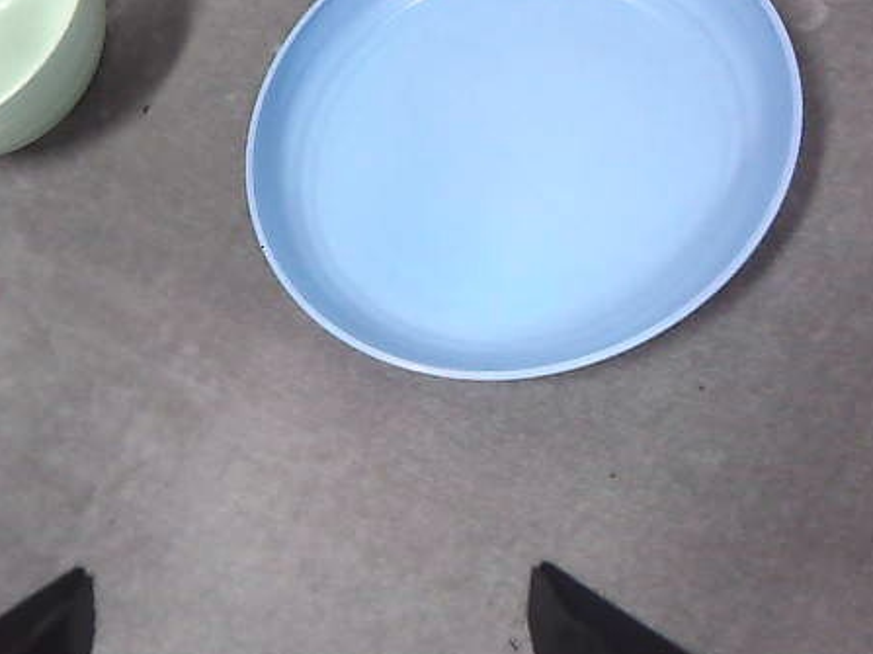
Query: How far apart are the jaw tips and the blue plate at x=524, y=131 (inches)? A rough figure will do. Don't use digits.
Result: eleven inches
